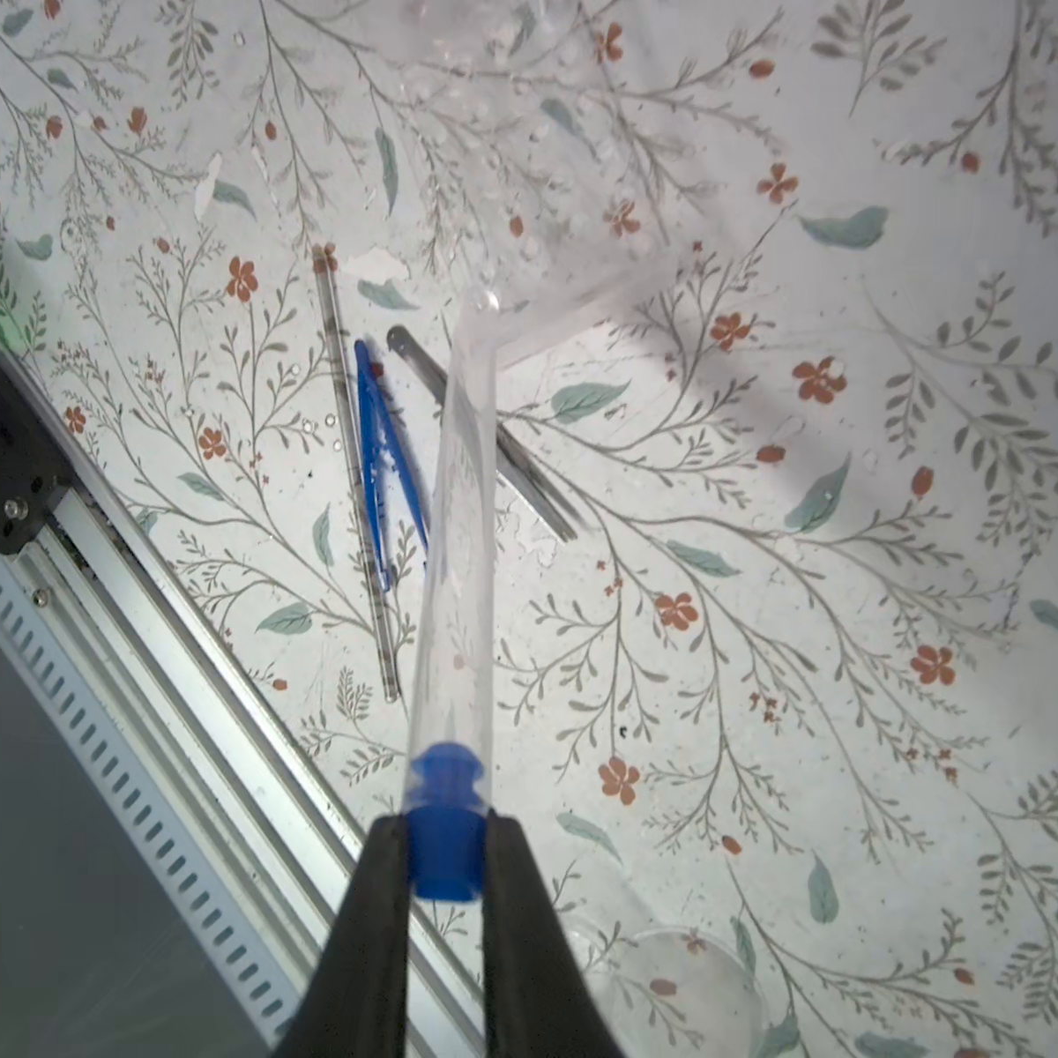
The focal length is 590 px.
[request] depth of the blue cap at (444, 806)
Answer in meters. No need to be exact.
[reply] 0.09 m
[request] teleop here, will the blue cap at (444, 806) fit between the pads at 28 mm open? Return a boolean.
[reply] true
